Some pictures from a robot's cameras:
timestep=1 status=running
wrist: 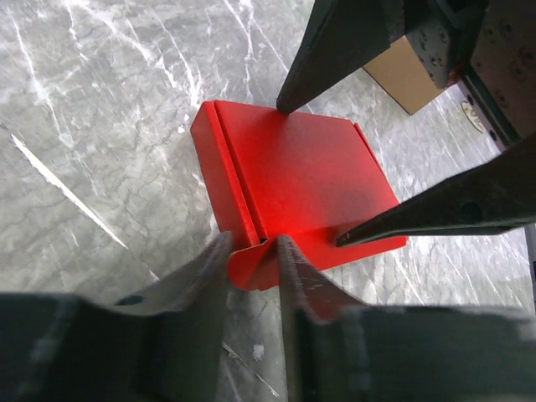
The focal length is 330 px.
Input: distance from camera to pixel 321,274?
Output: That's 9.6 cm.
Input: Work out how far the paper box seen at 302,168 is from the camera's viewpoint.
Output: About 18.2 cm from the camera.
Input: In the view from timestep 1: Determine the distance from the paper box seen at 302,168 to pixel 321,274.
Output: Looks like 9.5 cm.
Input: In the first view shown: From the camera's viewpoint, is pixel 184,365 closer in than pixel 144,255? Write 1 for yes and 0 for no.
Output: 1
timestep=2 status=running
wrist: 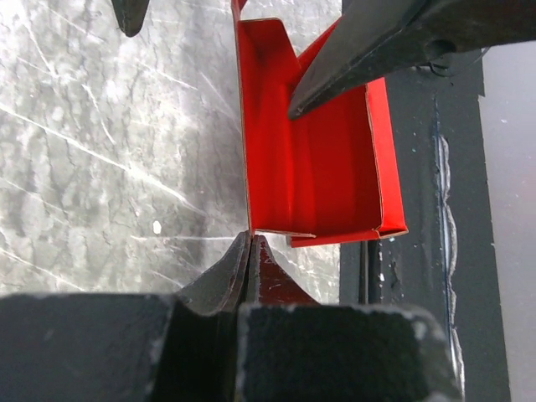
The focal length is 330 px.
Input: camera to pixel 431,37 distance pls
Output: That's 8.5 cm.
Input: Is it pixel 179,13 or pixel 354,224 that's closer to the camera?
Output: Pixel 354,224 is closer.
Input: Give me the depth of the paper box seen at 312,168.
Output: Somewhere near 23.2 cm.
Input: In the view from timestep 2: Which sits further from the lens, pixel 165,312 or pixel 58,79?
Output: It would be pixel 58,79.
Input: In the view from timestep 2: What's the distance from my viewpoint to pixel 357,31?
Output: 10.8 cm.
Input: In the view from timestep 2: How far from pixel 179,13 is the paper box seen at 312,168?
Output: Approximately 15.9 cm.
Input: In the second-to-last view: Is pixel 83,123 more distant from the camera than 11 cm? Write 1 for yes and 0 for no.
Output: 1
